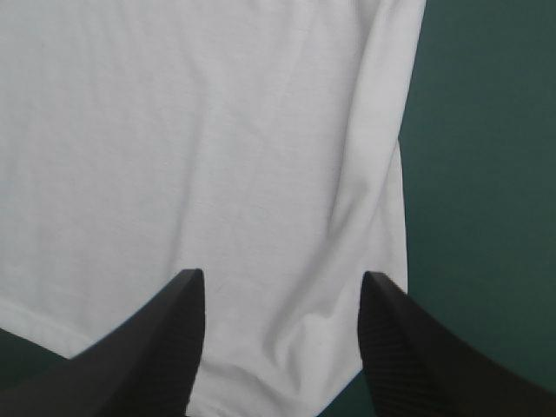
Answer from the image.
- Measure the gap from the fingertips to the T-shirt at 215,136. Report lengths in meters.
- 0.20 m
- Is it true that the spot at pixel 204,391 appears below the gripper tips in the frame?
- yes
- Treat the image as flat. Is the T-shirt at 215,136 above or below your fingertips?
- above
